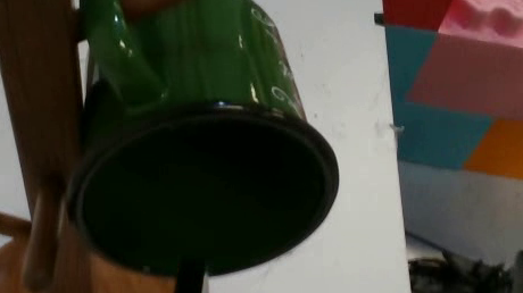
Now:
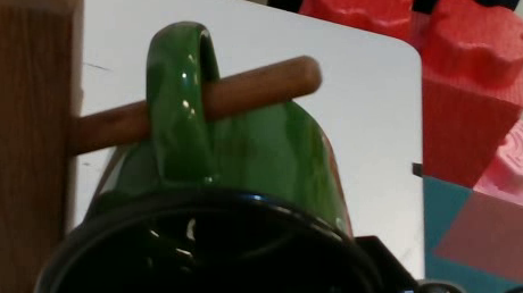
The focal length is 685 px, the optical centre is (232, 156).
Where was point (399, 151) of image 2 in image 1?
[361, 4]
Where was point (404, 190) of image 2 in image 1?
[367, 40]
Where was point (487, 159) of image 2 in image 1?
[448, 0]
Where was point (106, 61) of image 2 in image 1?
out of view
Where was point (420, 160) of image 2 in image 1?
[381, 10]
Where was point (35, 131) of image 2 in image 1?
[45, 25]
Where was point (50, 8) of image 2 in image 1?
out of view
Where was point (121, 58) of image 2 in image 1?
out of view
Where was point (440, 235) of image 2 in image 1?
[410, 80]
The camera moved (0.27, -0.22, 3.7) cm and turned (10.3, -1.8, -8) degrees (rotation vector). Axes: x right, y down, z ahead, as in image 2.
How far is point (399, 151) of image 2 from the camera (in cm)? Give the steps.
In image 1: (361, 4)
Lens distortion: small
With the camera's turn undone = (361, 4) rotated by (-10.3, 1.8, 8) degrees = (392, 149)
Disparity in x = 392 - 399 = -7 px, too small to triangulate
Estimated depth: about 58.2 cm
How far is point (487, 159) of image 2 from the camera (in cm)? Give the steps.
In image 1: (448, 0)
Lens distortion: small
With the camera's turn undone = (448, 0) rotated by (-10.3, 1.8, 8) degrees = (478, 157)
Disparity in x = 478 - 487 = -9 px, too small to triangulate
Estimated depth: about 85.1 cm
